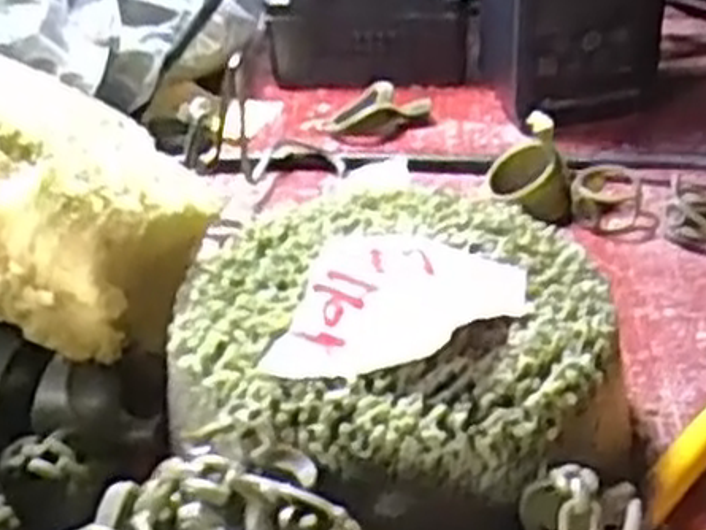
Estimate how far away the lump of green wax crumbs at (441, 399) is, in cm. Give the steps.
Edges: (168, 340), (618, 340)
Actual span: about 10.7 cm
Apparent span = 618 - 168 = 450 px
Focal length: about 1150 px
Distance = focal length * actual span / apparent span = 1150 * 10.7 / 450 = 27.3 cm
